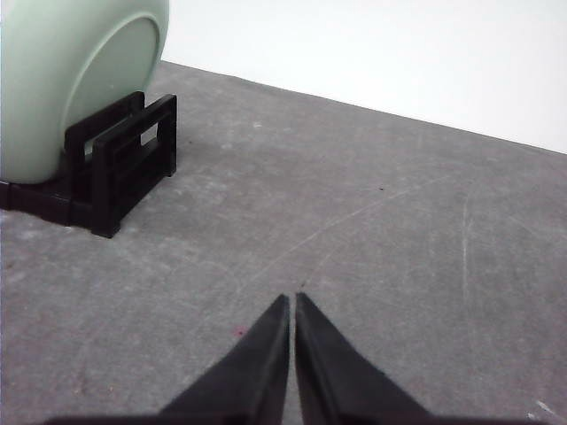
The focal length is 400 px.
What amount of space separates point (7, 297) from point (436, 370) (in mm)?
271

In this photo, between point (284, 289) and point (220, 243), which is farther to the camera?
point (220, 243)

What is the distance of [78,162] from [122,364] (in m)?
0.151

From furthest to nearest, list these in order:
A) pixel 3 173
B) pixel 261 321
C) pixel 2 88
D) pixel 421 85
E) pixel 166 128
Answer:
1. pixel 421 85
2. pixel 166 128
3. pixel 3 173
4. pixel 2 88
5. pixel 261 321

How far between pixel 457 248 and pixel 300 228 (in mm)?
152

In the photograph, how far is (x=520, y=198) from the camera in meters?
0.499

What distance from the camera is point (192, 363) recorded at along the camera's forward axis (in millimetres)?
231

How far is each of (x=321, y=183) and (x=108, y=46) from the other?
24.7cm

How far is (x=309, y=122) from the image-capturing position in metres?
0.594

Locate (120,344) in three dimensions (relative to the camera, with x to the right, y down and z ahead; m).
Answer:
(-0.099, 0.077, 0.233)

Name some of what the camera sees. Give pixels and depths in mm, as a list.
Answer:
- pale green plate (71,81): 246 mm

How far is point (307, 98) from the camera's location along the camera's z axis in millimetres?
689

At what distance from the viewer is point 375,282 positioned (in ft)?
1.044

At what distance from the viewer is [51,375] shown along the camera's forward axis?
0.210 metres

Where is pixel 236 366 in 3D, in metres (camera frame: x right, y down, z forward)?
(-0.011, 0.031, 0.081)

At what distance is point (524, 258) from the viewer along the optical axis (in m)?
0.387

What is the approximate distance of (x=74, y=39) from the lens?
0.233 meters

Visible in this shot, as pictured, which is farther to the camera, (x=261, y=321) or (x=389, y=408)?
(x=261, y=321)
